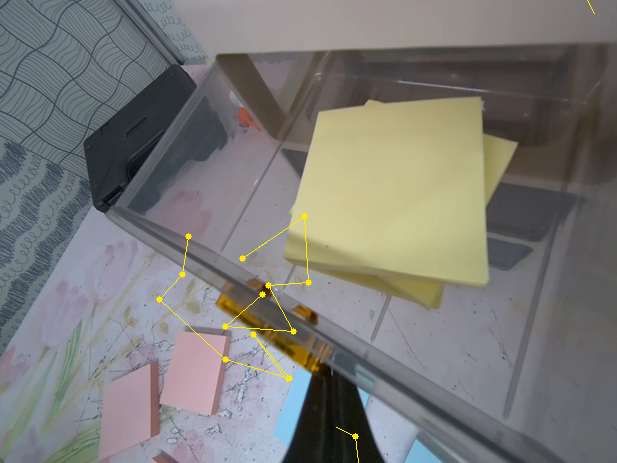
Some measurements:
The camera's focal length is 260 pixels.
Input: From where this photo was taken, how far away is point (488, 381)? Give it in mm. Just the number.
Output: 223
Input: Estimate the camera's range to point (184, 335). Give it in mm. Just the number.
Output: 350
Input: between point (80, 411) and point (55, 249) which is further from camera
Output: point (55, 249)
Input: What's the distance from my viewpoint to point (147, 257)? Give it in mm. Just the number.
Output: 440
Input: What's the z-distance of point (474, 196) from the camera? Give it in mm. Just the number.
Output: 94
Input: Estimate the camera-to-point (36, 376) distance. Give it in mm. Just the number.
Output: 435
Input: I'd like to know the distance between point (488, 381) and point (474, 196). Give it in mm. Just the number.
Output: 213
